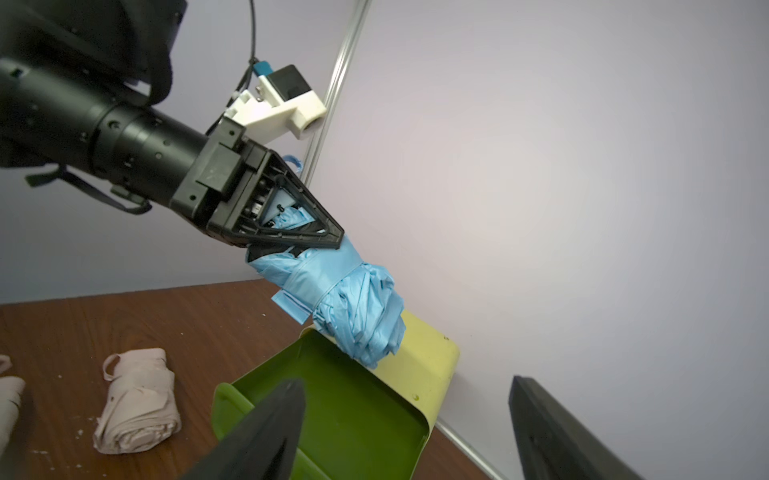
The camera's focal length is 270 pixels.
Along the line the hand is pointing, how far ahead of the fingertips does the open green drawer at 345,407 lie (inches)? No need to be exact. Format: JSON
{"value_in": 6}
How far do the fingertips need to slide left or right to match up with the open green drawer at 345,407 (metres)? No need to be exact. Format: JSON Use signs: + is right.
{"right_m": -0.06}
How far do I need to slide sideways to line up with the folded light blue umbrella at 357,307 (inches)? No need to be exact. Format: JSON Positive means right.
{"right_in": -1}
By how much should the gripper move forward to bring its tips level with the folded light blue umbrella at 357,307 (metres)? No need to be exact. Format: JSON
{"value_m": 0.11}
